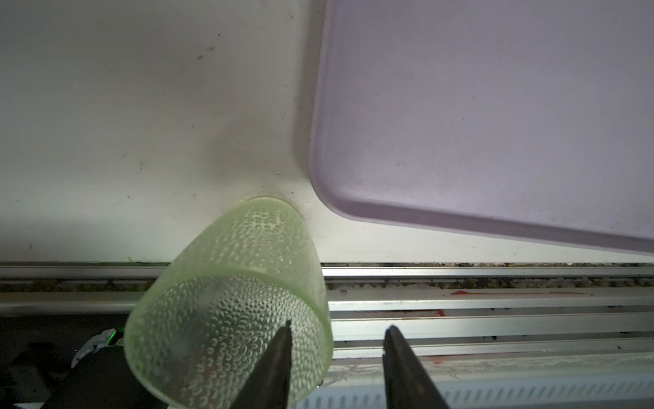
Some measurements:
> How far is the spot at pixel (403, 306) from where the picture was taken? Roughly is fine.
202 mm
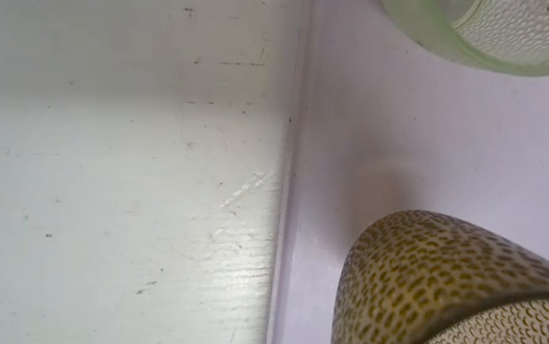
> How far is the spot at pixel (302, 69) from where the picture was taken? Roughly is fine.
183 mm
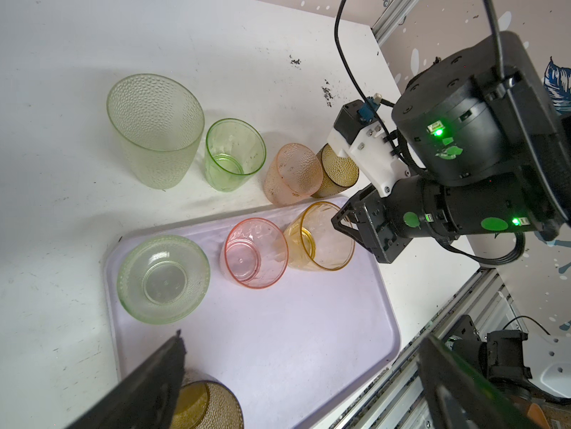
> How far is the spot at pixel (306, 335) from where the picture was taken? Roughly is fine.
349 mm
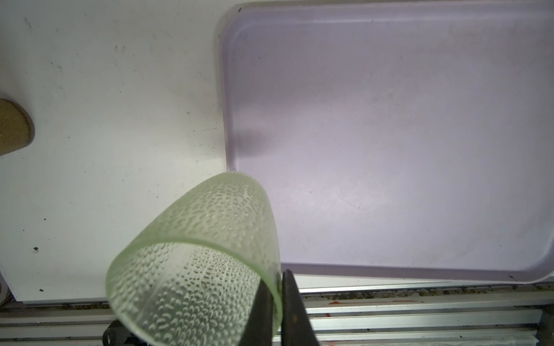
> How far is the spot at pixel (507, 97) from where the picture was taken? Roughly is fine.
188 mm
